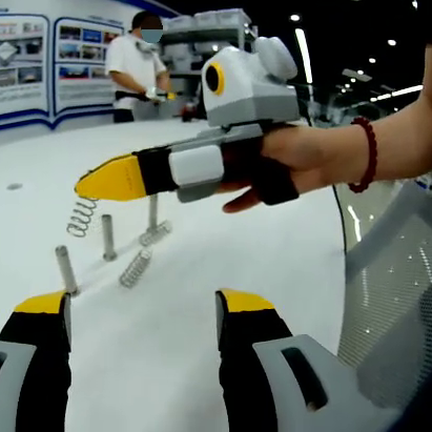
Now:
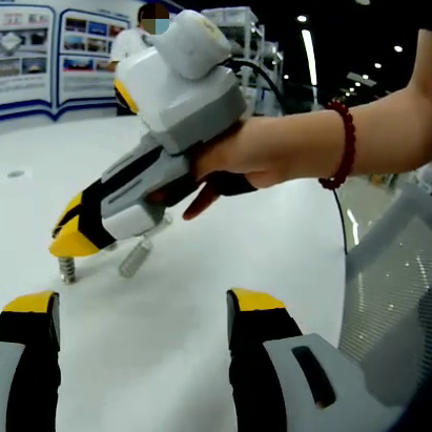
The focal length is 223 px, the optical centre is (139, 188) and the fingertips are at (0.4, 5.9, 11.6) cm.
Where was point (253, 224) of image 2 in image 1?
[255, 227]
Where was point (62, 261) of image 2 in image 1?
[64, 272]
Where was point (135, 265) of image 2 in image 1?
[136, 274]
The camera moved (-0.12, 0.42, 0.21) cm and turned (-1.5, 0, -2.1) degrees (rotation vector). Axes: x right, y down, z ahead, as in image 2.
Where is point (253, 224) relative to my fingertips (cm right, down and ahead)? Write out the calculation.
Match in image 1: (255, 227)
Lens distortion: too large to triangulate
Depth ~ 30.6 cm
Right of the camera ~ 17.5 cm
Down from the camera ~ 5.5 cm
From the fingertips = (right, down, depth) - fingertips = (17.5, 5.5, 30.6) - (0.4, 5.9, 11.6) = (17.1, -0.4, 19.0) cm
Is that point where the fingertips would close? no
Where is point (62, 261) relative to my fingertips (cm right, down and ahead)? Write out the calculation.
Match in image 1: (64, 272)
Lens distortion: too large to triangulate
Depth ~ 18.7 cm
Right of the camera ~ -7.0 cm
Down from the camera ~ 6.7 cm
From the fingertips = (right, down, depth) - fingertips = (-7.0, 6.7, 18.7) - (0.4, 5.9, 11.6) = (-7.4, 0.8, 7.1) cm
Is that point where the fingertips would close? no
